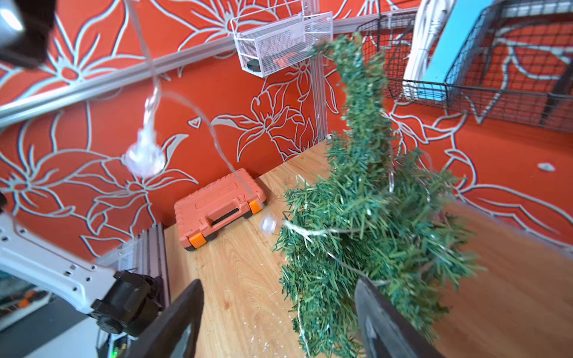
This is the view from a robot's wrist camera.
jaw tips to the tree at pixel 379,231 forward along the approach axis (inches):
2.8
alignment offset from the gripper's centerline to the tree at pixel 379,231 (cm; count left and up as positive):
(-8.3, -2.9)
